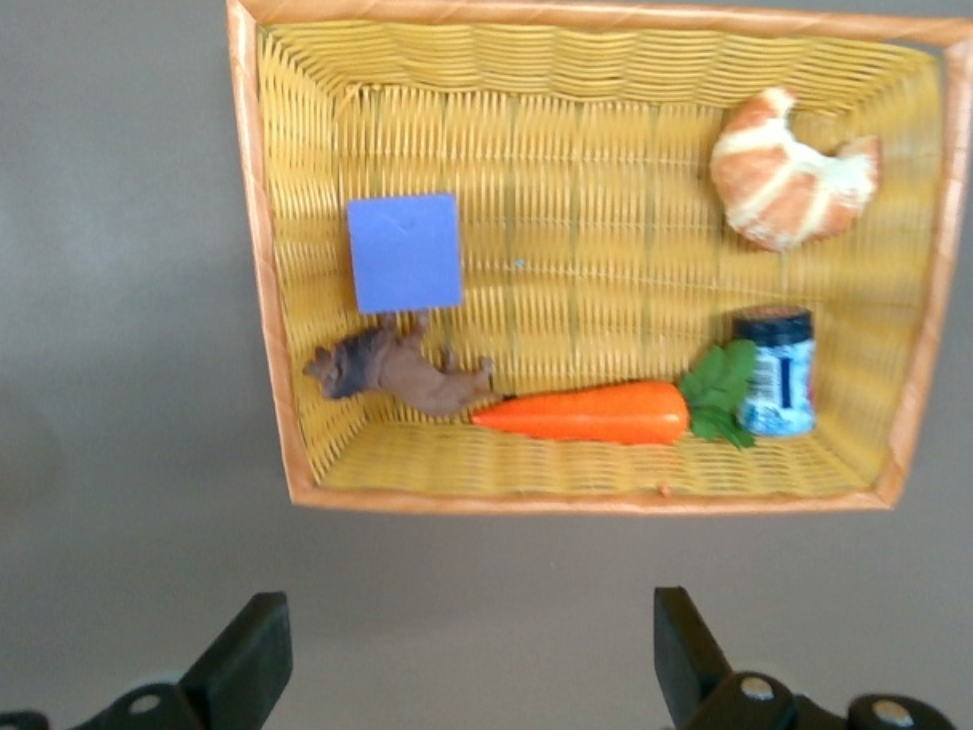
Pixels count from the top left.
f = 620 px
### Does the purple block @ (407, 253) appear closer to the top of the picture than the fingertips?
yes

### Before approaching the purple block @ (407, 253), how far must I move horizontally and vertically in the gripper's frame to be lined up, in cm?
left by 4.8 / up by 10.4

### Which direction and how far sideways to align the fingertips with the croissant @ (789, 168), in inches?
right by 6.8

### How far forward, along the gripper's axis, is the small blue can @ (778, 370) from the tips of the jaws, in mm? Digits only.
232

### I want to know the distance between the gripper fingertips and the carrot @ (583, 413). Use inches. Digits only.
10.2

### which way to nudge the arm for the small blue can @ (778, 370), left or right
right

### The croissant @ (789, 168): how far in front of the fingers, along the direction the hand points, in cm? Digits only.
21.2

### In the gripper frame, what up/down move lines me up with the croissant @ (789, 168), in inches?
up by 6.1

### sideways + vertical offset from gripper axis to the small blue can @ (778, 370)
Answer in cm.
right by 18.0 / up by 3.4

